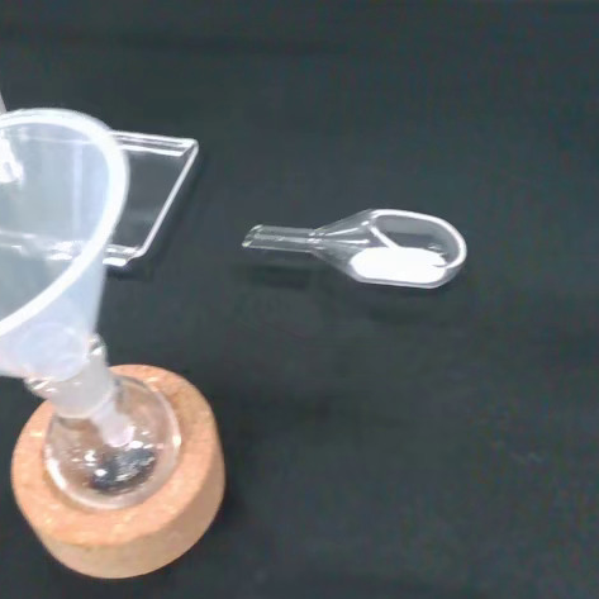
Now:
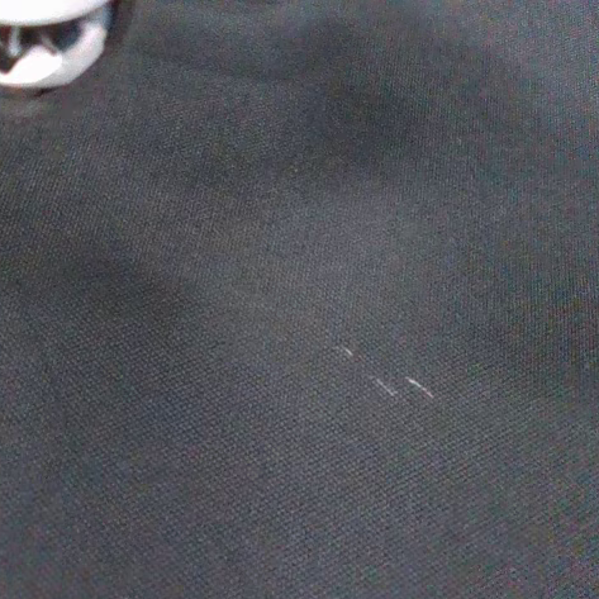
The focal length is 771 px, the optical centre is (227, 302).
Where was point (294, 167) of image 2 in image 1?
[469, 361]
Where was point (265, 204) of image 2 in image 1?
[457, 379]
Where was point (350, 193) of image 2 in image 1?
[497, 371]
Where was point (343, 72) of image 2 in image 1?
[488, 316]
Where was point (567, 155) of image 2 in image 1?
out of view
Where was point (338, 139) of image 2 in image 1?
[489, 347]
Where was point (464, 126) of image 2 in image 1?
[552, 336]
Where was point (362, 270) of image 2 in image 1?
[508, 405]
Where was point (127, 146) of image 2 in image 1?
[390, 358]
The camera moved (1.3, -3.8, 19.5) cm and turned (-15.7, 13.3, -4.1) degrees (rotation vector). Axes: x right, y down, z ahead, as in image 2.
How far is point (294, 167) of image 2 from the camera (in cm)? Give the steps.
Match in image 1: (469, 361)
Lens distortion: small
Without the rotation = (469, 361) rotated by (15.7, -13.3, 4.1) degrees = (287, 159)
Shift in y = 159 - 167 = -8 px, too small to triangulate
Depth by eye ~ 15.7 cm
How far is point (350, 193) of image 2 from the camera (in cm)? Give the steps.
Match in image 1: (497, 371)
Lens distortion: small
Without the rotation = (497, 371) rotated by (15.7, -13.3, 4.1) degrees = (311, 171)
Shift in x = 311 - 350 = -39 px
Pixels from centre = 311 - 227 = 84 px
Depth = (focal length * move right - pixels from centre * move ahead) / shift = (771 * 1.3 - 84 * 19.5) / (-39) = (1002.3 - 1638) / (-39) = -635.7 / (-39) = 16.3 cm
